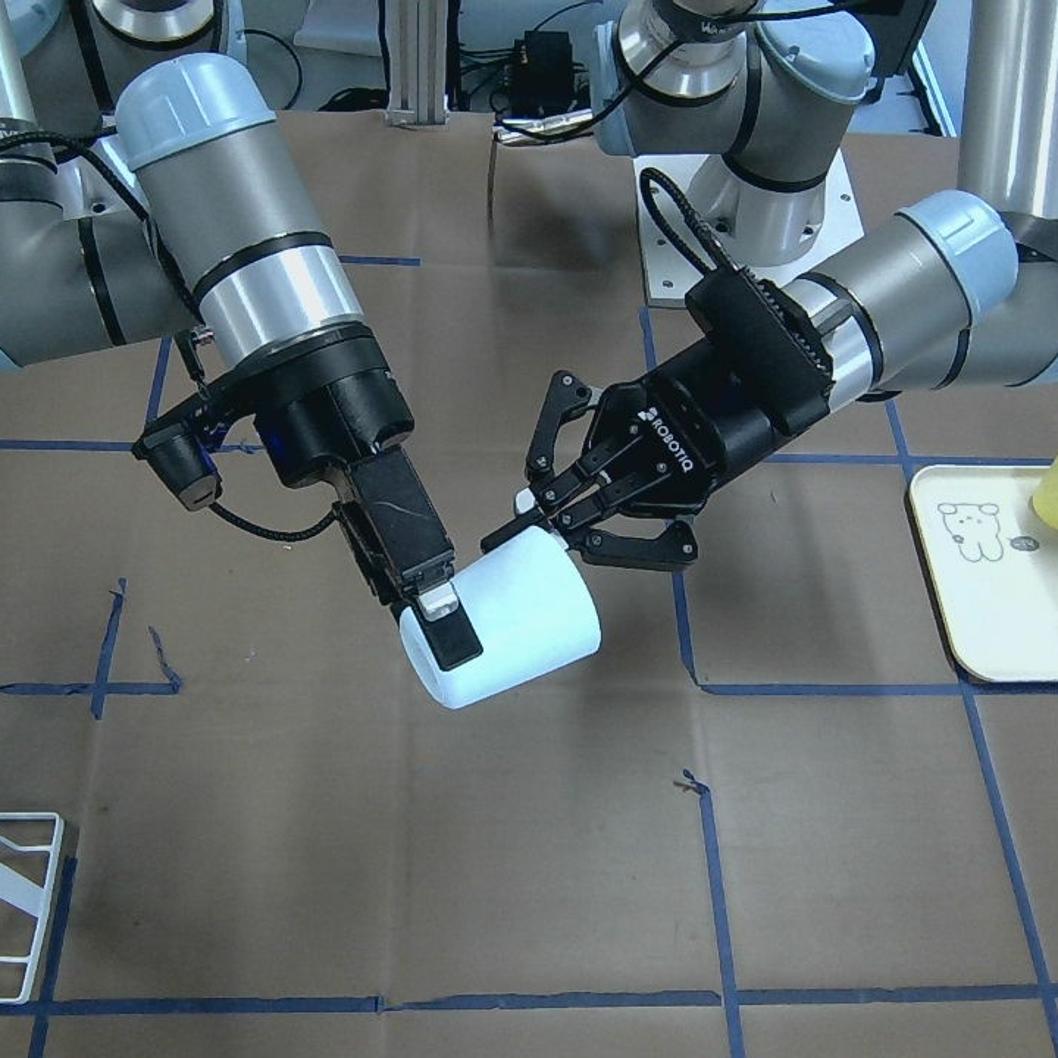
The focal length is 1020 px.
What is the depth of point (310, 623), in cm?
87.4
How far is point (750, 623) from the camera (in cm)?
90.0
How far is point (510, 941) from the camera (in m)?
0.76
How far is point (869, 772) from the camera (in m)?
0.84
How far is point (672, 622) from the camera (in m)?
0.90
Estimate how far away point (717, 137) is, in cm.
96.6
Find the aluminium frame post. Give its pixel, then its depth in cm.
(418, 30), 109.3 cm
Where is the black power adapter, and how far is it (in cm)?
(548, 77), 221.8 cm
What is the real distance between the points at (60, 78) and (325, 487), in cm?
43.9
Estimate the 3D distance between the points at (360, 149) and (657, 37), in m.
0.42
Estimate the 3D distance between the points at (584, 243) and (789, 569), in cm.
42.3
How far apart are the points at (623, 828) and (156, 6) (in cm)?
79.5
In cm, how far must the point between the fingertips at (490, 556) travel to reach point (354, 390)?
11.6
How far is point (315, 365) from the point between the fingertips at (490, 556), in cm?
13.6
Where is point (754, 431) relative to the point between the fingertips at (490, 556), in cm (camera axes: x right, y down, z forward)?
13.9, -6.6, -0.9
